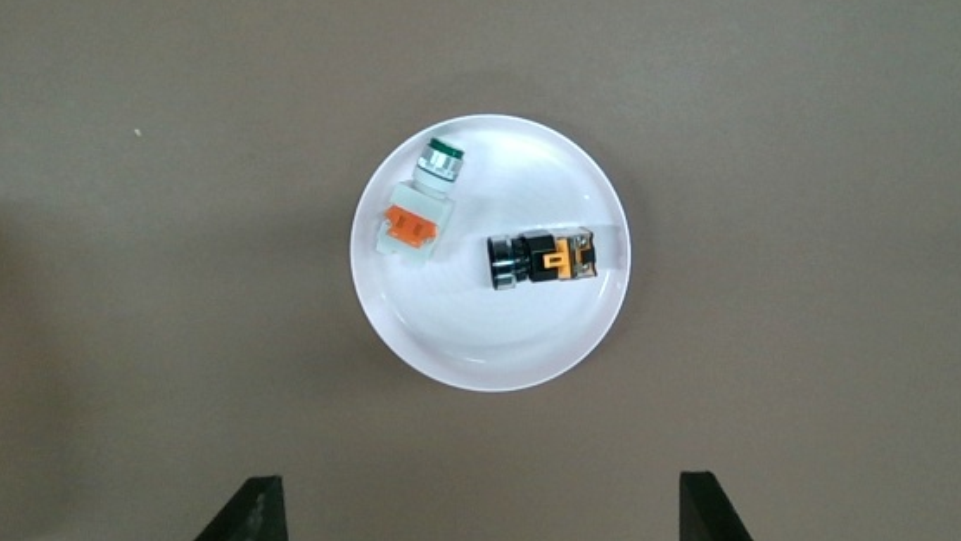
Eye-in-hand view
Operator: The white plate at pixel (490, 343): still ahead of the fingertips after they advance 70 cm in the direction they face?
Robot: nope
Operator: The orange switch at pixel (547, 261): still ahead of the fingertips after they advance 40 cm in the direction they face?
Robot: nope
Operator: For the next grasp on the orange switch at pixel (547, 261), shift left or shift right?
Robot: right
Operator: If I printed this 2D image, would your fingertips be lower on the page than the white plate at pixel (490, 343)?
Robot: yep
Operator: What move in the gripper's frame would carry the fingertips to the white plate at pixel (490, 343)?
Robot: left 1.1 cm, down 4.4 cm, forward 29.9 cm
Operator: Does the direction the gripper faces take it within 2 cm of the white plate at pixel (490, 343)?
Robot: nope
